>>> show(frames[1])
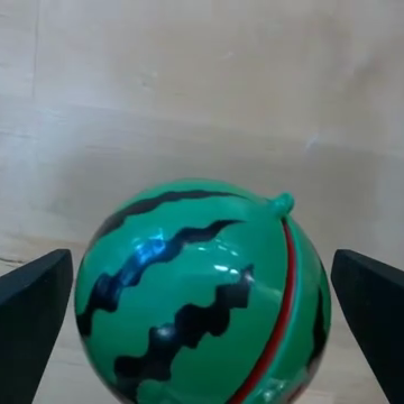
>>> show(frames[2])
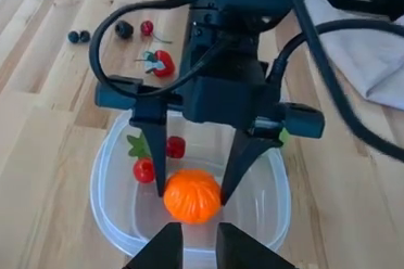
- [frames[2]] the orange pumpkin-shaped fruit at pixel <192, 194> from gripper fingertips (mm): 190
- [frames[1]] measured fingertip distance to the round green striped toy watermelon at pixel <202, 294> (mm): 32
